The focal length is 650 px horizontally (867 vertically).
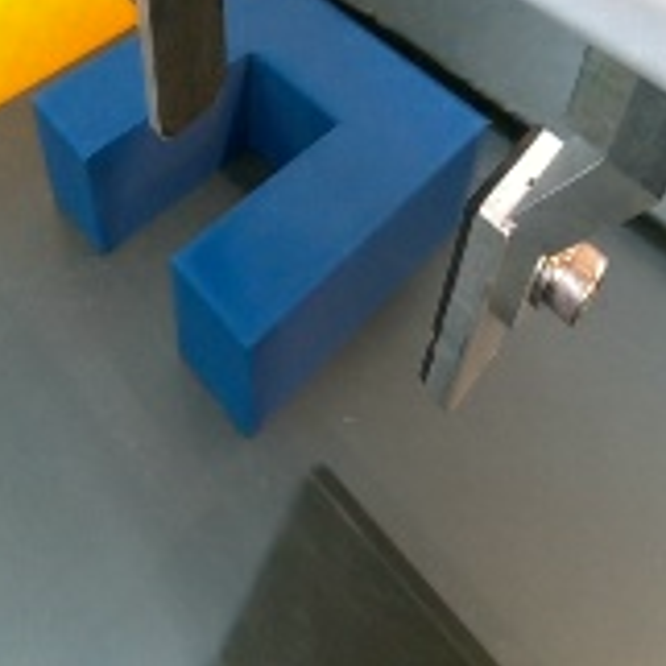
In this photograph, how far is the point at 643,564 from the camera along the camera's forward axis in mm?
171

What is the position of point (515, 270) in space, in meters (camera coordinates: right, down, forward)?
(0.030, -0.008, 0.110)

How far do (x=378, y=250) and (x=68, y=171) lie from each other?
0.096 metres

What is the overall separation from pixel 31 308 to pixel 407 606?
0.436 feet

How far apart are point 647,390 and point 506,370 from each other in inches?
1.63

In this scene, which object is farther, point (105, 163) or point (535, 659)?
point (105, 163)

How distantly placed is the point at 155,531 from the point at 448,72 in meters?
0.177

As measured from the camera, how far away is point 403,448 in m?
0.180

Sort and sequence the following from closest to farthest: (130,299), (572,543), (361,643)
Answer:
(361,643), (572,543), (130,299)

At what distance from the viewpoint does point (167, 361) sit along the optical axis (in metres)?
0.185

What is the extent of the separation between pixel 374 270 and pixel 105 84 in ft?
0.310

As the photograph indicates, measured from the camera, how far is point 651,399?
0.651ft

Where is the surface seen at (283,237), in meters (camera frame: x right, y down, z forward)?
(-0.013, -0.019, 0.172)

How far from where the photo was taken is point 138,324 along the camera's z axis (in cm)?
19.0

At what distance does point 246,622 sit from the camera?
13.6cm

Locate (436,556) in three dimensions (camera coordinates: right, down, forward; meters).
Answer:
(0.026, 0.042, 0.166)

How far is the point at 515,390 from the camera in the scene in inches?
7.64

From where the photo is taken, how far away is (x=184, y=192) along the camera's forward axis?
0.219m

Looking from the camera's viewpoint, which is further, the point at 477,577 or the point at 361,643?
the point at 477,577

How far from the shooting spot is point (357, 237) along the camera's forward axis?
17.5cm

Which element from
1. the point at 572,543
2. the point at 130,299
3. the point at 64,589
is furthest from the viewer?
the point at 130,299

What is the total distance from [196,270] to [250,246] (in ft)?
0.051
